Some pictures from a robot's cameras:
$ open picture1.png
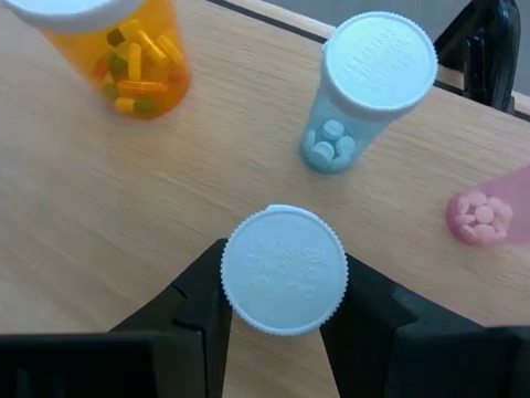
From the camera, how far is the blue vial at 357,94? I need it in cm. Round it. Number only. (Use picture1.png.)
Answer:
8
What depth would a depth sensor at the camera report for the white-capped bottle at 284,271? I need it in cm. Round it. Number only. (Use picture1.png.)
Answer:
7
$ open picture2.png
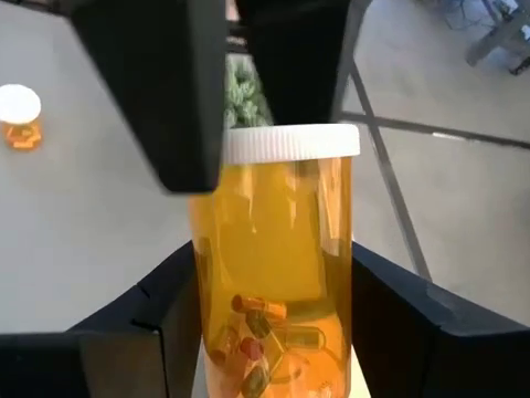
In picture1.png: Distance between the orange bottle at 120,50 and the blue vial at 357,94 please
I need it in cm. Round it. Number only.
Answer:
7
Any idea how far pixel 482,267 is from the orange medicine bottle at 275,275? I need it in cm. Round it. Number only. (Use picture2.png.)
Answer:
222
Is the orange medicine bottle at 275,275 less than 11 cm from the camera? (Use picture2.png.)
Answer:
Yes
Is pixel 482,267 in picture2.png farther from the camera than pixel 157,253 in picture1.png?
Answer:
Yes
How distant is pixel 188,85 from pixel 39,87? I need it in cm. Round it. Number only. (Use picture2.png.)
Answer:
48
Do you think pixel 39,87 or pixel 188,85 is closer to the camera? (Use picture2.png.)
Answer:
pixel 188,85
